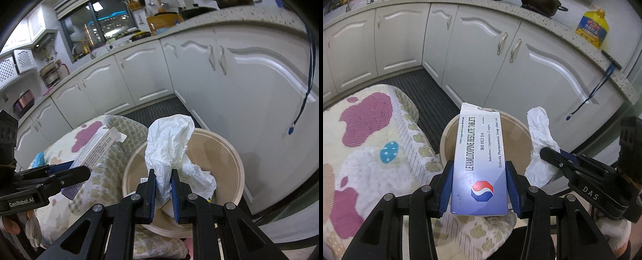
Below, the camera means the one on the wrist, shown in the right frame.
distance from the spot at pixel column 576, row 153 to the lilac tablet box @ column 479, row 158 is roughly 0.525 m
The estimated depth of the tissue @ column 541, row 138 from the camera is 0.172 m.
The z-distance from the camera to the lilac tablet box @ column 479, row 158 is 0.113 m.
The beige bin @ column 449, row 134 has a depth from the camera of 0.293 m.
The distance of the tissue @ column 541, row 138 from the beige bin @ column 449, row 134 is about 0.199 m.
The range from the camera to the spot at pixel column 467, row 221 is 0.133 m.
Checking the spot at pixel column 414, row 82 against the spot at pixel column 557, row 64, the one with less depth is the spot at pixel column 557, row 64.
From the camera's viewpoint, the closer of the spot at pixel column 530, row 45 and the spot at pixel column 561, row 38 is the spot at pixel column 561, row 38.
